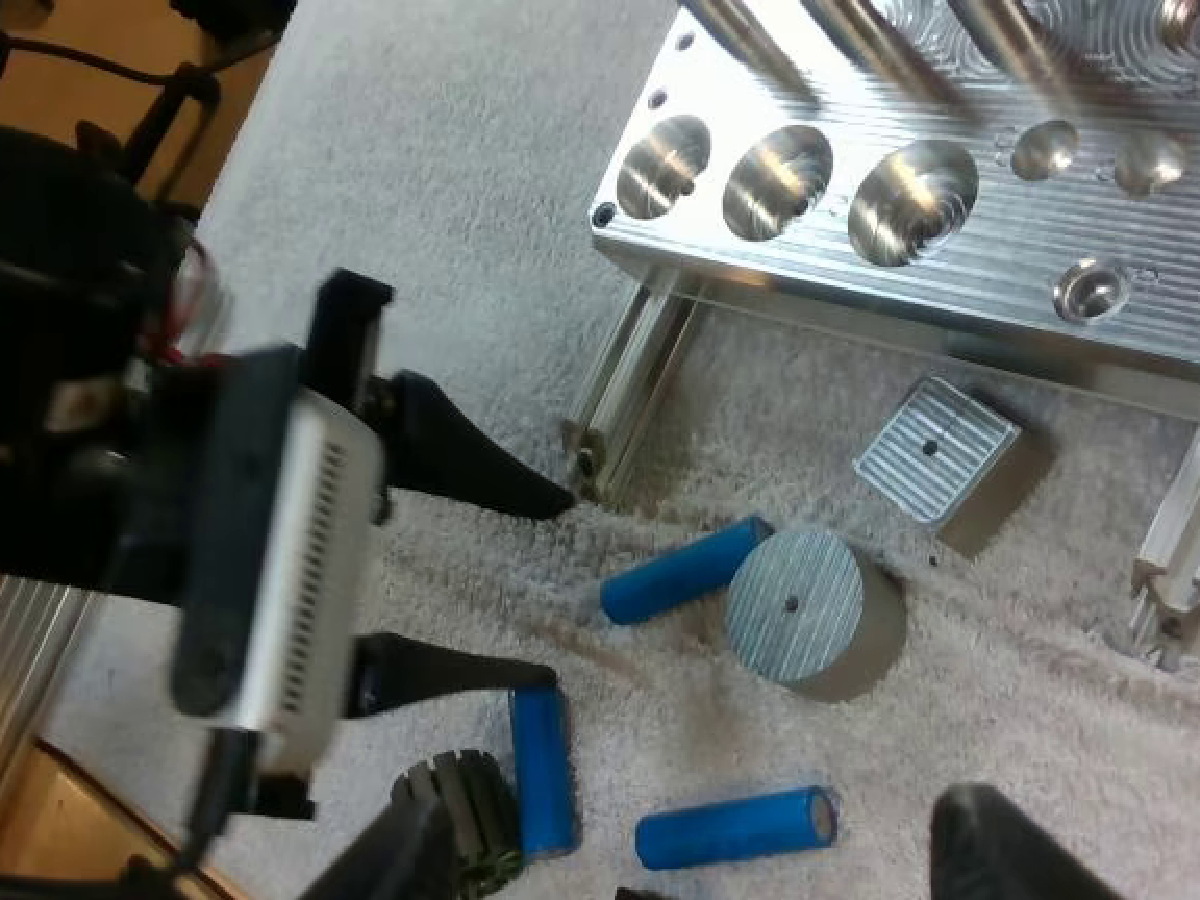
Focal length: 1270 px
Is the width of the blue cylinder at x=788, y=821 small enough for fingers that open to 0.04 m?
yes

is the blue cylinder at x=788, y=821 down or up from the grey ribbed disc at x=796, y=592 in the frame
down

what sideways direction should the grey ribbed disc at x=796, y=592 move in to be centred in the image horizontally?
left

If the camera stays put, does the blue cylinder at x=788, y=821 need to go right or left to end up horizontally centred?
left

